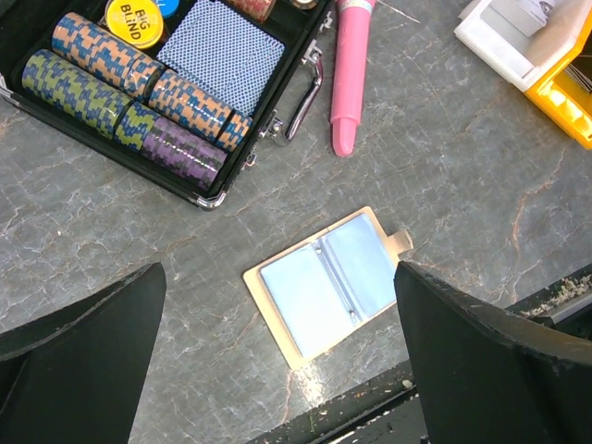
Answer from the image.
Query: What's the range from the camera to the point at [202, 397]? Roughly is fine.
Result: 35cm
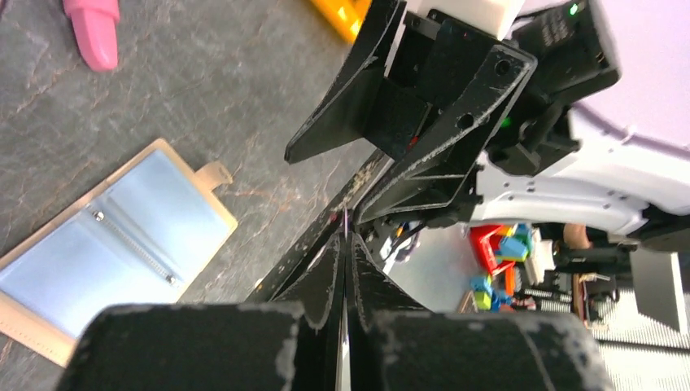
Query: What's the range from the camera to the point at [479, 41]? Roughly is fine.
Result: 20cm
